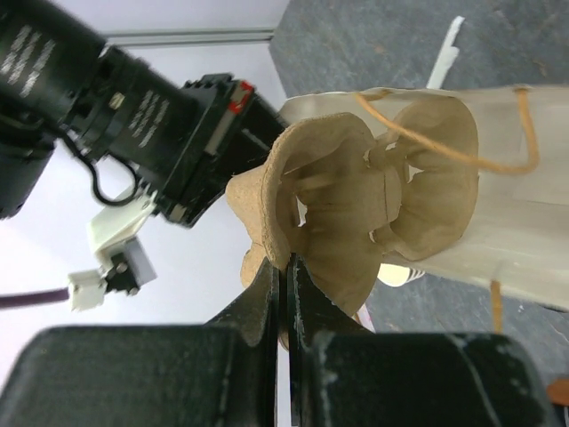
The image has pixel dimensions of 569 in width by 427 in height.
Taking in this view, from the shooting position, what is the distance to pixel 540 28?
0.388 meters

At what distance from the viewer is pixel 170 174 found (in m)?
0.206

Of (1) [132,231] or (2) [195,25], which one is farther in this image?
(2) [195,25]

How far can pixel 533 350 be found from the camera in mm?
493

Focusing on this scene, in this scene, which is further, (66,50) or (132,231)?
(132,231)

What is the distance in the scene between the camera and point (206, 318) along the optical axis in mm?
722

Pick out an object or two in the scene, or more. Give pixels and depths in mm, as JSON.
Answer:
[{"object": "moulded pulp cup carrier", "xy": [347, 205], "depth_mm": 196}]

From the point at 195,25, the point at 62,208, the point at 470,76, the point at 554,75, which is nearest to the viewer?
the point at 554,75

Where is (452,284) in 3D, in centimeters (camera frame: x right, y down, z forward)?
(27.8, 11.8, 59.1)

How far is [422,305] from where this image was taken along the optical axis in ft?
2.194

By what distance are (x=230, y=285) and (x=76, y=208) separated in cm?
34.5

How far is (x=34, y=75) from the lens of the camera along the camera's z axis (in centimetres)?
16.4

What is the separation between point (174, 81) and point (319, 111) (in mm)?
656

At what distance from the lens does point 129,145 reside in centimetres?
19.9

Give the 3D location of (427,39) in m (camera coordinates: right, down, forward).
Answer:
(0.205, -0.261, 0.515)

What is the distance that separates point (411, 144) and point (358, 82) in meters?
0.486

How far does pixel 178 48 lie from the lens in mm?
842

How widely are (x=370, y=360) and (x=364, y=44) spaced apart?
687 mm
